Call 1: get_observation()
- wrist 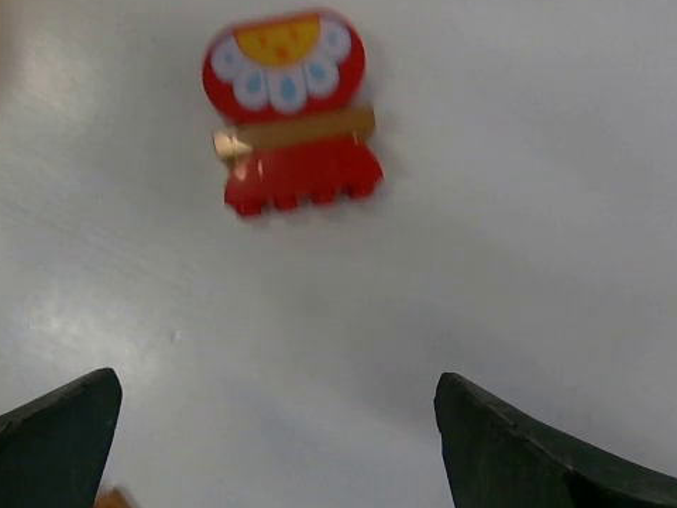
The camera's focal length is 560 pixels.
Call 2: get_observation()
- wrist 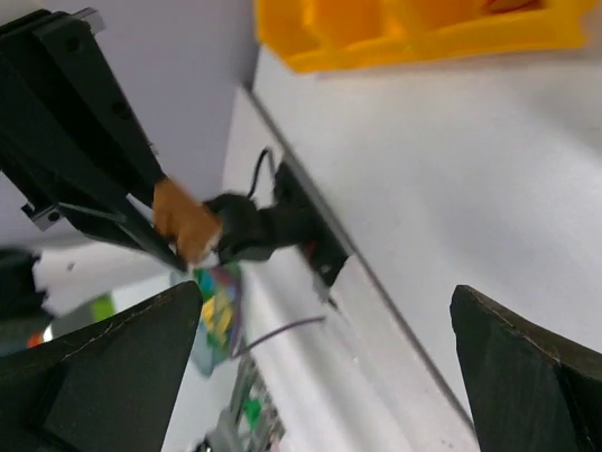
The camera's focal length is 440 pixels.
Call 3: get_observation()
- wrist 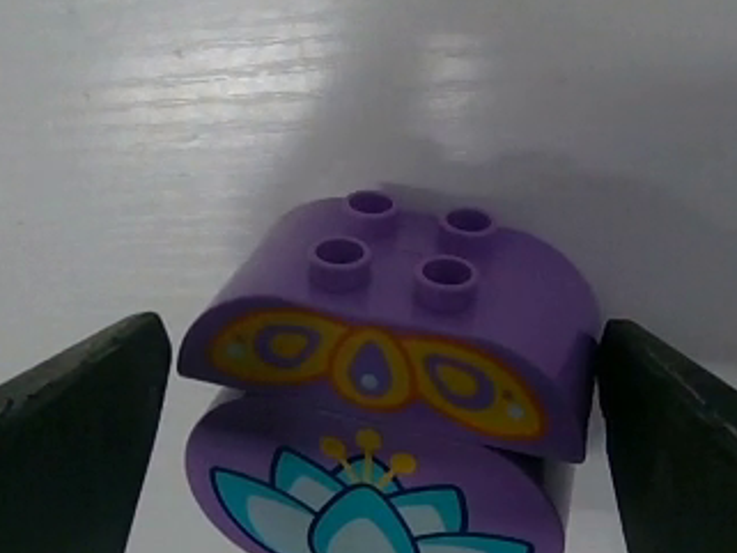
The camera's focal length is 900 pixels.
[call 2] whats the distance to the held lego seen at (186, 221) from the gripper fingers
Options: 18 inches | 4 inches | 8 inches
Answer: 4 inches
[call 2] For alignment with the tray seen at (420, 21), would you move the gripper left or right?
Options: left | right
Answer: right
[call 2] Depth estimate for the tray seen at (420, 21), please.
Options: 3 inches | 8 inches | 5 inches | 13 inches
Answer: 13 inches
